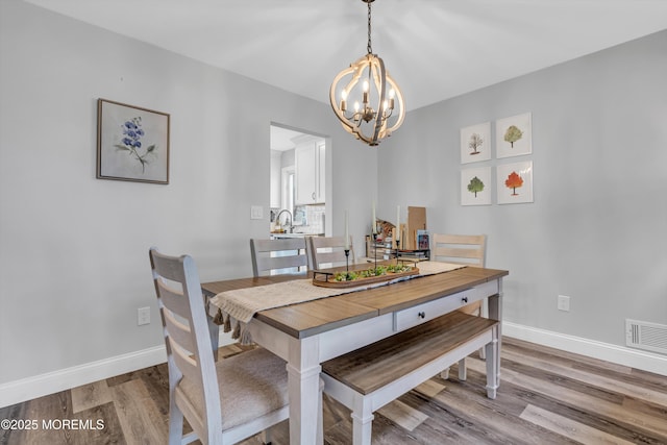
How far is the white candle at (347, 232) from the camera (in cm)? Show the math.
Edge pixels: (347, 210), (347, 249)
Actual size ≈ 19.2 cm
Size in pixels = 249 − 210 = 39 px
Focal length ≈ 310 px
Distance from the camera = focal length × actual size ÷ size in pixels = 310 × 19.2 ÷ 39 = 152.6 cm
